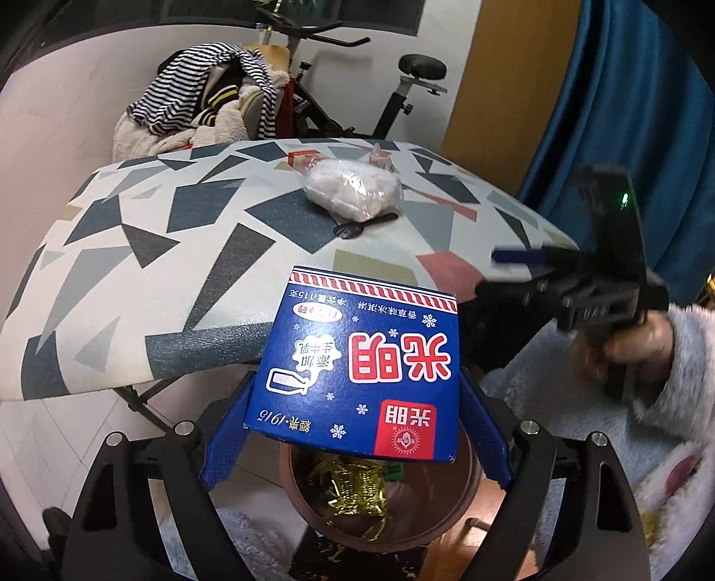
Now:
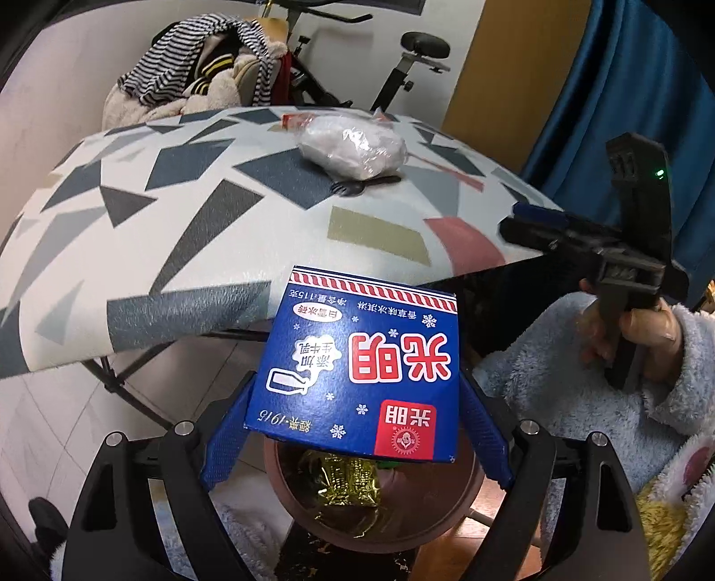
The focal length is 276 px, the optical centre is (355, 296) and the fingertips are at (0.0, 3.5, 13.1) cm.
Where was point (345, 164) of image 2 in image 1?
[346, 208]
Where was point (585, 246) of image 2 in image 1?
[554, 296]
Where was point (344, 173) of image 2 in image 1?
[346, 215]
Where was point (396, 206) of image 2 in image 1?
[392, 245]
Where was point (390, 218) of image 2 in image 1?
[386, 258]
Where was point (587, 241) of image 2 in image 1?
[557, 289]
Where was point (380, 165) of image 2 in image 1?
[377, 207]
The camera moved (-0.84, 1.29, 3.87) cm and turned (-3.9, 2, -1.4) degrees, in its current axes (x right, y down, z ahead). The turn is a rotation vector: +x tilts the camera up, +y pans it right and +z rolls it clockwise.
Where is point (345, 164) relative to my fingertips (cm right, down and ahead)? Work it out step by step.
Same point in image 1: (346, 208)
Lens distortion: too large to triangulate
Depth ≈ 25.9 cm
Right of the camera ≈ -1.0 cm
Down from the camera ≈ -13.5 cm
From the fingertips = (right, down, depth) - fingertips = (-1.0, -13.5, 25.9) - (0.0, 3.5, 13.1) = (-1.0, -17.0, 12.8) cm
Would the fingertips close on that exact spot? no
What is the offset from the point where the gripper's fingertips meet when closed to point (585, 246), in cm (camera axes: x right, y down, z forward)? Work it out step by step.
Same point in image 1: (554, 296)
Lens distortion: too large to triangulate
Depth ≈ 11.5 cm
Right of the camera ≈ 13.2 cm
Down from the camera ≈ -2.9 cm
From the fingertips = (right, down, depth) - fingertips = (13.2, -2.9, 11.5) - (0.0, 3.5, 13.1) = (13.2, -6.4, -1.6) cm
Would the fingertips close on that exact spot? no
